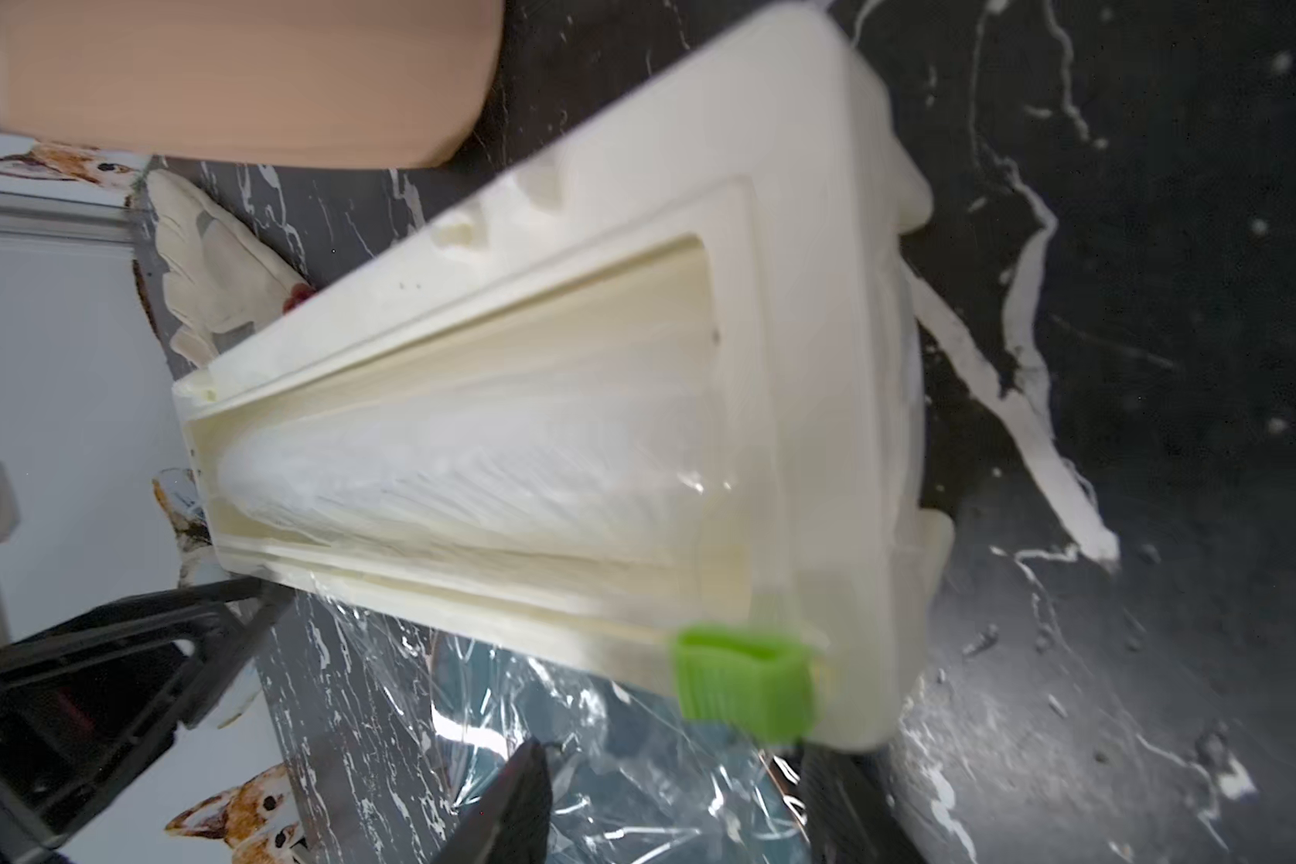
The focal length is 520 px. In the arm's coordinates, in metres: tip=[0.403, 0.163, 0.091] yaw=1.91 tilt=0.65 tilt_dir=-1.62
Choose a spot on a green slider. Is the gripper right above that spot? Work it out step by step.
Green slider: at (743, 683)
Where the gripper would land: (835, 598)
Error right in the picture ≈ 0.014 m (measured parallel to the ground, though from here the point appears left of the landing spot)
Error up in the picture ≈ 0.025 m (measured parallel to the ground, though from here the point appears below the landing spot)
Picture right, in the arm's axes = (cos(yaw), sin(yaw)) = (cos(1.91), sin(1.91)) = (-0.333, 0.943)
Picture up, in the arm's axes = (-sin(yaw), cos(yaw)) = (-0.943, -0.333)
Move = error right · picture right + error up · picture up = 0.014 · (-0.333, 0.943) + 0.025 · (-0.943, -0.333) = (-0.028, 0.005) m
Goal = tip + move = (0.403, 0.163) + (-0.028, 0.005) = (0.375, 0.168) m
Distance to move = √((-0.028)² + 0.005²) = 0.028 m
Lined up (within 0.02 m)? 0.028 ≥ 0.02, so no
